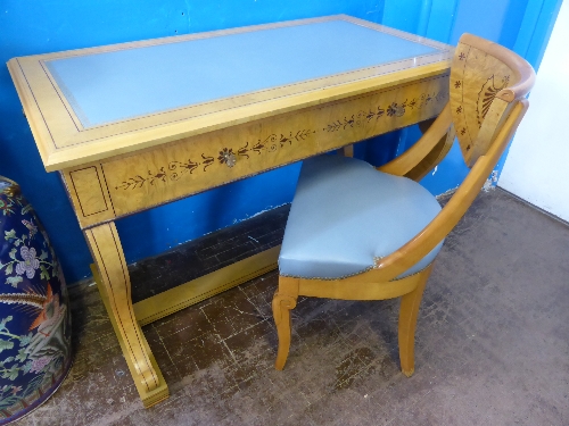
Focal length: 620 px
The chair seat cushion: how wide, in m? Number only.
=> 0.42
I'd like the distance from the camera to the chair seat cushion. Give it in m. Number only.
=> 1.66
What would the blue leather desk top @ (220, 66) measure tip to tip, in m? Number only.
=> 1.02
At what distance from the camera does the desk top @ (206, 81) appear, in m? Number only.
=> 1.58
